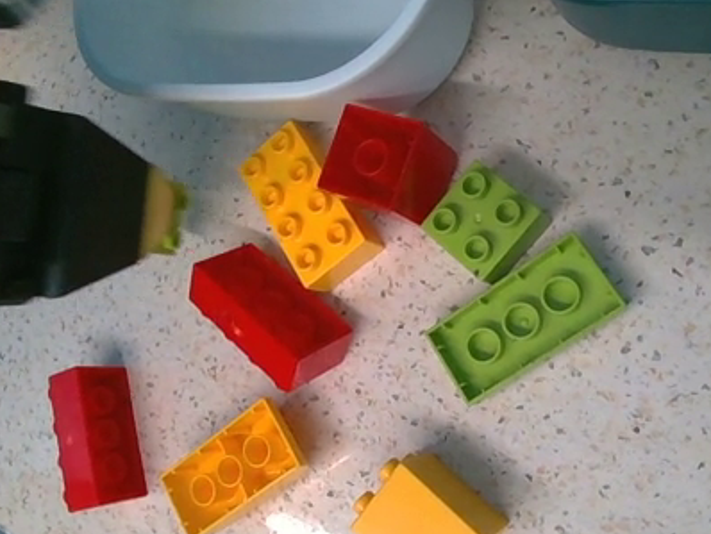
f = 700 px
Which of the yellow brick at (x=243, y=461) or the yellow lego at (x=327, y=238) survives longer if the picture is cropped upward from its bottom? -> The yellow lego.
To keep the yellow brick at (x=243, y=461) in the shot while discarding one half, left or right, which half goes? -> Right.
